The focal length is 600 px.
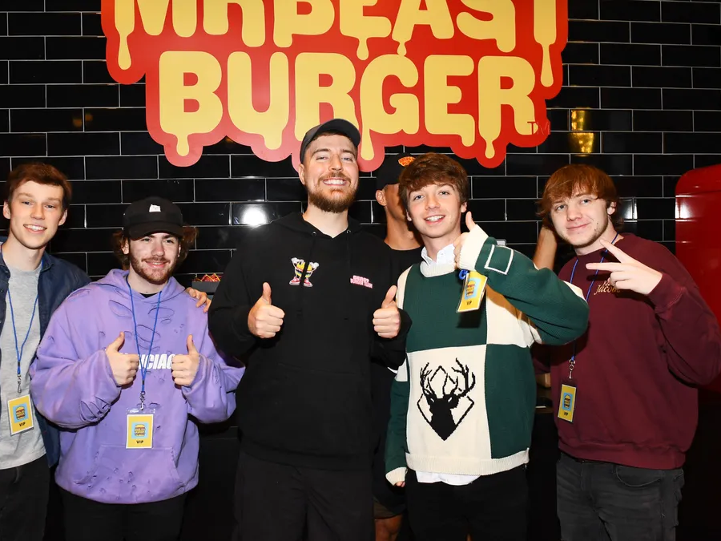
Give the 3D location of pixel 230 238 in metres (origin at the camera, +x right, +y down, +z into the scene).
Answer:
(-0.67, -0.16, 3.02)

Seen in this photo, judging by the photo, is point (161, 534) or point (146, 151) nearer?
point (161, 534)

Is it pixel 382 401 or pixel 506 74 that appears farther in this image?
pixel 506 74

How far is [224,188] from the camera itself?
3.01m

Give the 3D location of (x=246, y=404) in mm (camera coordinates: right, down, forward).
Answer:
(-360, 422, 1867)

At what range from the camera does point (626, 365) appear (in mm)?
1910

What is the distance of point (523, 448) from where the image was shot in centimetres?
184

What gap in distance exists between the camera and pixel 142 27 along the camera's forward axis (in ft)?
9.46

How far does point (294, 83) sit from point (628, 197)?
1.89m

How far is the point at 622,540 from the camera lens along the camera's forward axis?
185 centimetres

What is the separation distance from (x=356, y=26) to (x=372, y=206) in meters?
0.91

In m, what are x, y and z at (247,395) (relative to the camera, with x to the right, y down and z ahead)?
(-0.36, 0.39, 1.87)

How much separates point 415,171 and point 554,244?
1046 millimetres

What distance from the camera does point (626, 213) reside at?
3319mm

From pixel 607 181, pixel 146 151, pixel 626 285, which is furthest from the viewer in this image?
pixel 146 151

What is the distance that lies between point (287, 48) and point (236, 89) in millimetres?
329

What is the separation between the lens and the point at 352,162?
1973 millimetres

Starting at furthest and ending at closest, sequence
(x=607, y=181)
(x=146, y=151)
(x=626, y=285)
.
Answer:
(x=146, y=151), (x=607, y=181), (x=626, y=285)

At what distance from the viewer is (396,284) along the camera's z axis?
6.76ft

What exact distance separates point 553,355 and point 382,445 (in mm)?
671

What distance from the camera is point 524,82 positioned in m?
3.18

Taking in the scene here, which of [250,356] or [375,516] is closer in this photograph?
[250,356]

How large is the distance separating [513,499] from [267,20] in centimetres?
242
